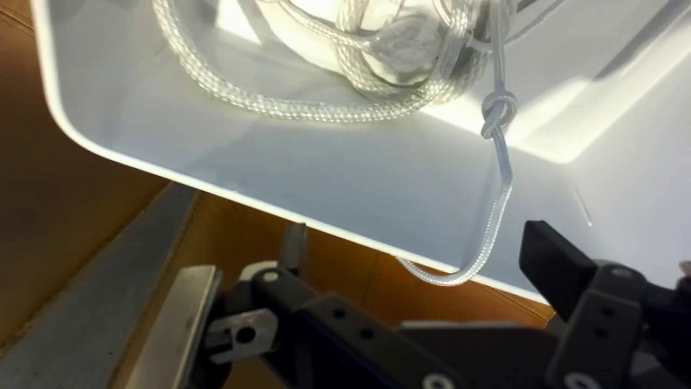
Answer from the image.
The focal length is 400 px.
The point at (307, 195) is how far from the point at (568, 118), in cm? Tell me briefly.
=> The 3D distance between the point at (568, 118) and the point at (307, 195) comes to 24.1 centimetres.
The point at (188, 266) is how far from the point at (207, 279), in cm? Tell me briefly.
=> The 3D distance between the point at (207, 279) and the point at (188, 266) comes to 22.6 centimetres.
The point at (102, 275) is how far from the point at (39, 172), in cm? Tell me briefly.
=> The 3D distance between the point at (39, 172) and the point at (102, 275) comes to 16.8 centimetres.
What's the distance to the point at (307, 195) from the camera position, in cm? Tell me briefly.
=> The range from the camera to the point at (307, 195) is 23.0 centimetres.
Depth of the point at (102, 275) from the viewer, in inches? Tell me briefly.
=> The camera is separated from the point at (102, 275) by 16.4 inches.
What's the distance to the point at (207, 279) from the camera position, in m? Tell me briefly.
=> Seen from the camera, the point at (207, 279) lies at a depth of 0.110 metres.
